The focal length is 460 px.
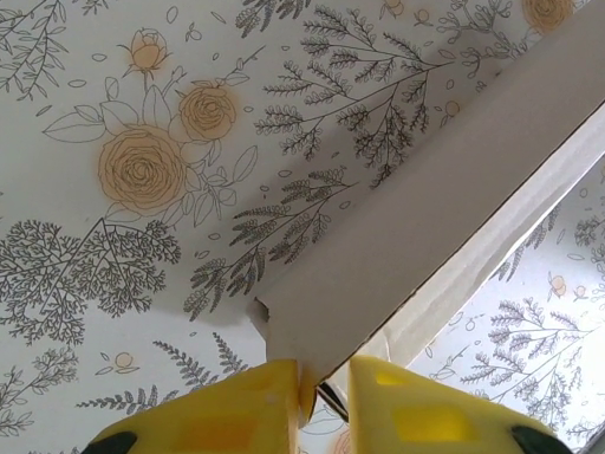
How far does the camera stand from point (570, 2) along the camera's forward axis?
281mm

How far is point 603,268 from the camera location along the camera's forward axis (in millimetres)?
300

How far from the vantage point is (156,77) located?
21.8cm

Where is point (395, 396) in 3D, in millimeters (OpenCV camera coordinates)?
(15, 27, 74)

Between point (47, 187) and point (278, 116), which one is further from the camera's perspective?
point (278, 116)

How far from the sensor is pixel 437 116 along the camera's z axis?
0.853ft

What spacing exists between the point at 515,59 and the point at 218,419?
279 millimetres

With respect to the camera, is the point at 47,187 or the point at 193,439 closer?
the point at 193,439

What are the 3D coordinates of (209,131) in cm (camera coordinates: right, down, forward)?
(-4.6, -4.7, 22.6)

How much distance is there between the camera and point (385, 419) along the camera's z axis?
67 mm

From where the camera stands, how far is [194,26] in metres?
0.221

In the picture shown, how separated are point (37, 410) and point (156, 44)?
0.178 metres

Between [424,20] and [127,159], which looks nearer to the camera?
[127,159]

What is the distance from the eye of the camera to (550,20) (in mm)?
278

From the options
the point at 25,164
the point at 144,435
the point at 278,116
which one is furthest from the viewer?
the point at 278,116

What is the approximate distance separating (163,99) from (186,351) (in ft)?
0.403

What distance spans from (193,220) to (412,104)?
136mm

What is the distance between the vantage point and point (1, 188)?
0.669ft

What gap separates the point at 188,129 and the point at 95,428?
0.487ft

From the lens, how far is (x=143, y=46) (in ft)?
0.708

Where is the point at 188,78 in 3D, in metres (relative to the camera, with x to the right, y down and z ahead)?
(-0.055, -0.072, 0.222)

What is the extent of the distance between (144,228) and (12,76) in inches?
3.44

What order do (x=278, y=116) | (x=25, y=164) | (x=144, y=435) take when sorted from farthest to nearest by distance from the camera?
(x=278, y=116), (x=25, y=164), (x=144, y=435)
